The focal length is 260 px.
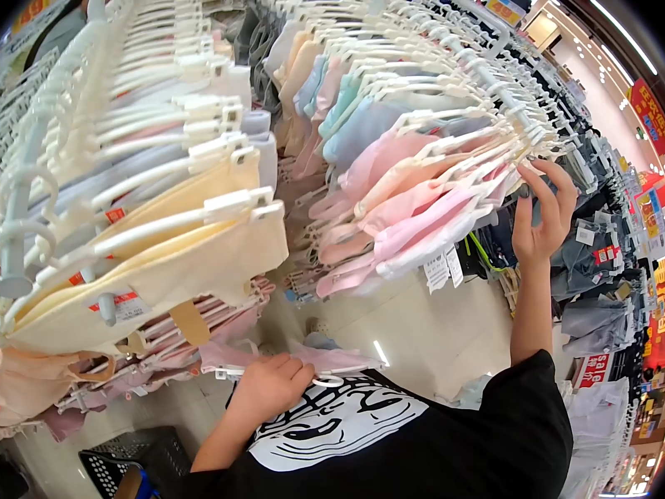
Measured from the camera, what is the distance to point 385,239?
0.679 feet

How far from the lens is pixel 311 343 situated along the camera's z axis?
0.816 meters

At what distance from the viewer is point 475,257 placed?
1.263 metres

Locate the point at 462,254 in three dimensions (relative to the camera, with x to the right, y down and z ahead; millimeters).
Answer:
(736, 17, 1327)

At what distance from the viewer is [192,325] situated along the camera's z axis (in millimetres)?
235

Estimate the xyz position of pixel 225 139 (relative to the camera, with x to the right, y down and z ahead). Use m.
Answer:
(-0.065, -0.069, 0.139)

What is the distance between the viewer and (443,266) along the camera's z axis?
339 mm

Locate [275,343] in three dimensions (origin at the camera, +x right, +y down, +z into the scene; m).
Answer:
(-0.280, 0.459, 1.181)

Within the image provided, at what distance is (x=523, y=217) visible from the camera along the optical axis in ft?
0.647

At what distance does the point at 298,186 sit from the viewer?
0.583m

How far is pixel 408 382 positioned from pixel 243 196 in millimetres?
1771

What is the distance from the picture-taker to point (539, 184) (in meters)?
0.167

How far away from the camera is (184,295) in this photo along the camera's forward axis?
0.220 m

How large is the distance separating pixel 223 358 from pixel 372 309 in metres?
1.219
